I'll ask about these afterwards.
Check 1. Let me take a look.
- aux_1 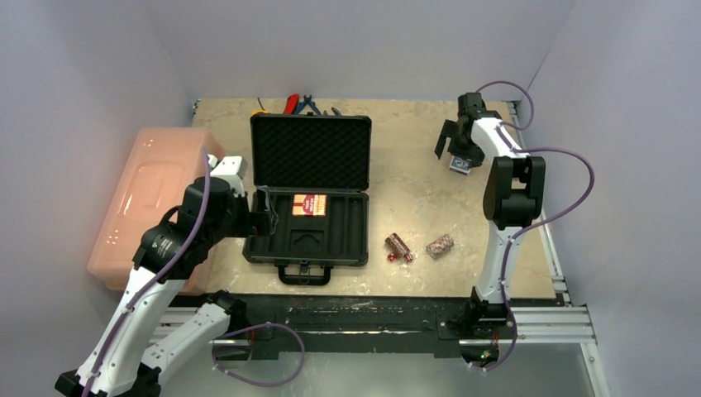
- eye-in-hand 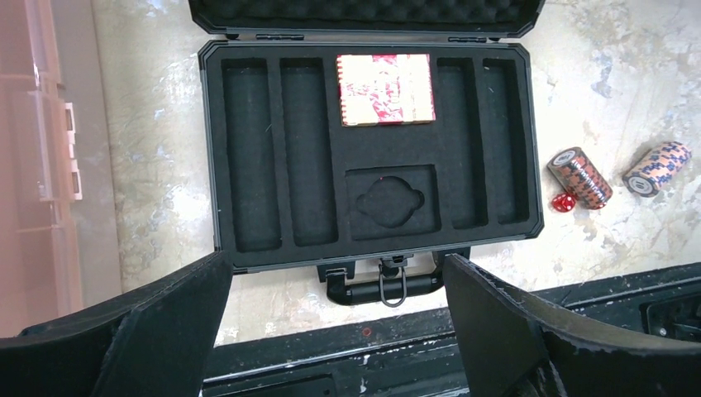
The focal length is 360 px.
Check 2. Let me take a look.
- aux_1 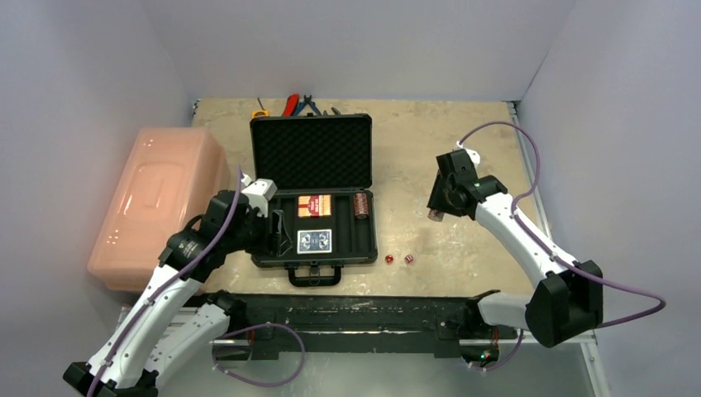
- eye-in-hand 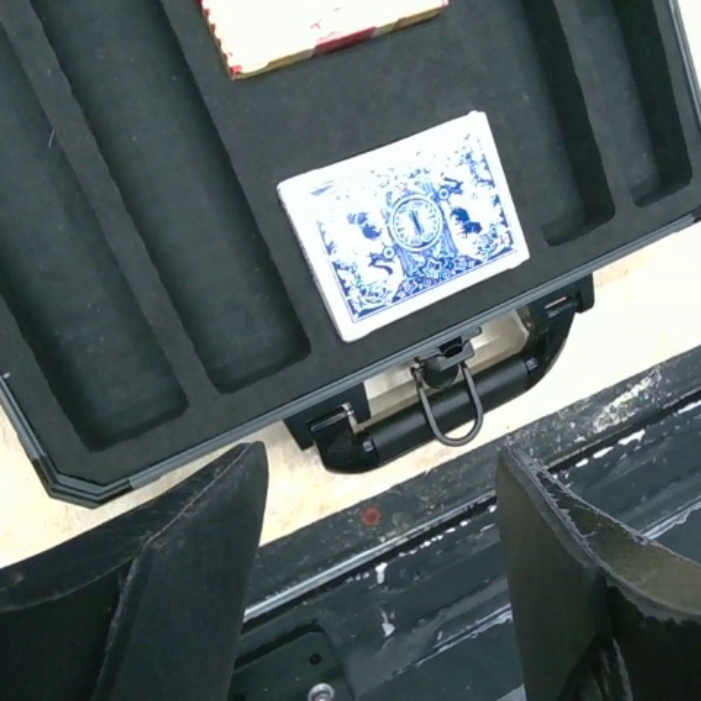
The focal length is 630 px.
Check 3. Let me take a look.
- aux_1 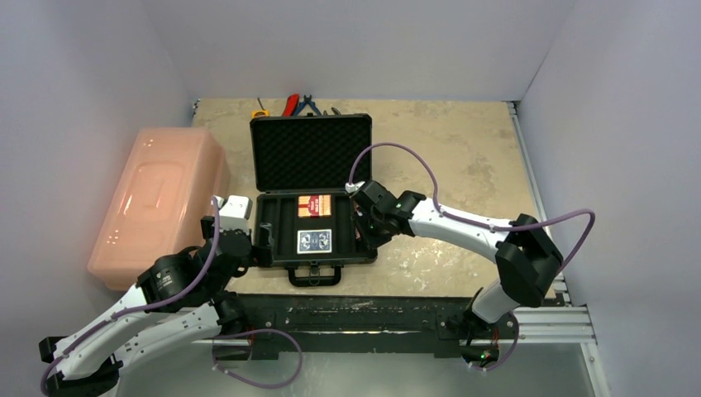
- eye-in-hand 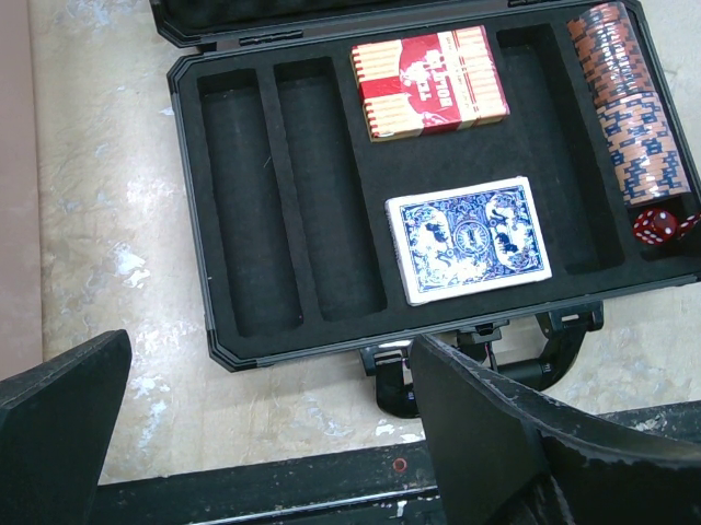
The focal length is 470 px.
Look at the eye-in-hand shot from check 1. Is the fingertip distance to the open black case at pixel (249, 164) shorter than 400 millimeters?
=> yes
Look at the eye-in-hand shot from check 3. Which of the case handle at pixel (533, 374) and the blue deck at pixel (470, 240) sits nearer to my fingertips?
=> From the fingertips, the nearer of the case handle at pixel (533, 374) and the blue deck at pixel (470, 240) is the blue deck.
